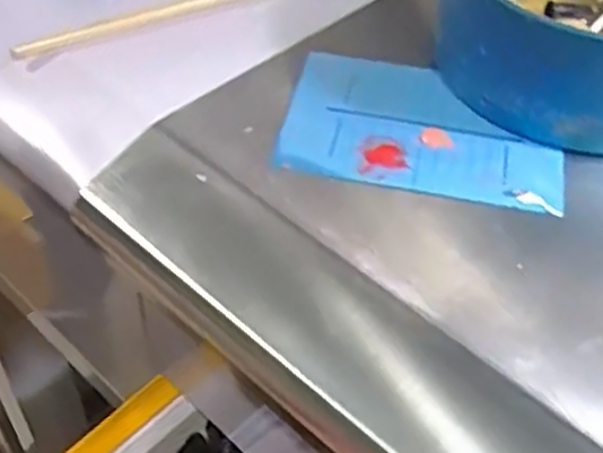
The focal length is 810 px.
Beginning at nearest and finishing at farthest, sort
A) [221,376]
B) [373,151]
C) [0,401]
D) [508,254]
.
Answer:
[508,254], [373,151], [221,376], [0,401]

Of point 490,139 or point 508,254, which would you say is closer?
point 508,254

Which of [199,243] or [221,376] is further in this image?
[221,376]

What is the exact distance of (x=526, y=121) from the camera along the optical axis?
0.782ft

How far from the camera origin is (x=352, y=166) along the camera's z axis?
0.232 m

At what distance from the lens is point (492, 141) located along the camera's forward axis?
0.240 m

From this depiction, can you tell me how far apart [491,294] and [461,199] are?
0.116ft

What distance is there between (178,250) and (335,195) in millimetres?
46

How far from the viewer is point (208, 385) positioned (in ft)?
1.132

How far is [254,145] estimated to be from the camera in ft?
0.779

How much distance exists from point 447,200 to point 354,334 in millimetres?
51

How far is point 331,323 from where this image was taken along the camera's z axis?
7.77 inches

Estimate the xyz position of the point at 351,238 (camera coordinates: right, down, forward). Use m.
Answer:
(0.013, 0.003, 0.213)

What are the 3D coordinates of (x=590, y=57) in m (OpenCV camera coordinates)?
(0.078, -0.046, 0.219)

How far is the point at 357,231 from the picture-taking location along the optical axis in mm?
215

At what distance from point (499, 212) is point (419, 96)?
54mm

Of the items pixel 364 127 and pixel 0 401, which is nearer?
pixel 364 127

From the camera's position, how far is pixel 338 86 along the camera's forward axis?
0.841 feet

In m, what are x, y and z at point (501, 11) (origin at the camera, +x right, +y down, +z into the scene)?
(0.055, -0.059, 0.223)

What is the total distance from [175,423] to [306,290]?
0.556ft

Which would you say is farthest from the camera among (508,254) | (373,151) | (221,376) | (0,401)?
(0,401)

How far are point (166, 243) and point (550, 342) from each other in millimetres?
103

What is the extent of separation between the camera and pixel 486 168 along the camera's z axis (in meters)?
0.231
